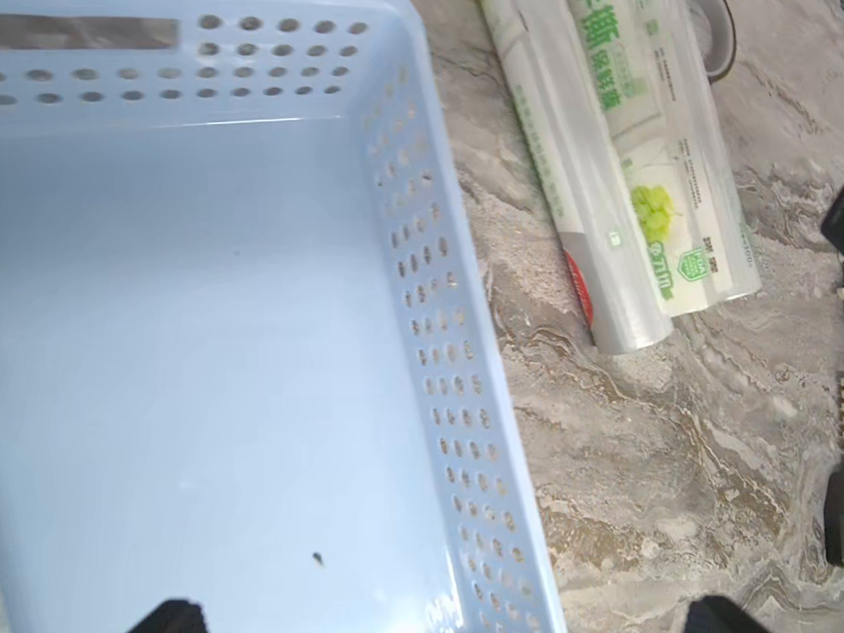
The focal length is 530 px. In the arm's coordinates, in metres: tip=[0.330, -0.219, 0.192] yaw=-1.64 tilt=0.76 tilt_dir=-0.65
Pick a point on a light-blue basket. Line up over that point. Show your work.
Light-blue basket: pixel (184, 204)
Where the gripper would land: (276, 502)
Gap right in the image ≈ -0.047 m
Gap up in the image ≈ 0.130 m
Image right, in the arm's axes = (cos(yaw), sin(yaw)) = (cos(-1.64), sin(-1.64)) = (-0.069, -0.998)
Image up, in the arm's axes = (-sin(yaw), cos(yaw)) = (0.998, -0.069)
Move = gap right × image right + gap up × image up = -0.047 × (-0.069, -0.998) + 0.130 × (0.998, -0.069) = (0.133, 0.038) m
New position = tip + move = (0.330, -0.219) + (0.133, 0.038) = (0.463, -0.181) m
Distance to move = √(0.133² + 0.038²) = 0.138 m
Already lined up (within 0.02 m)? 0.138 ≥ 0.02, so no
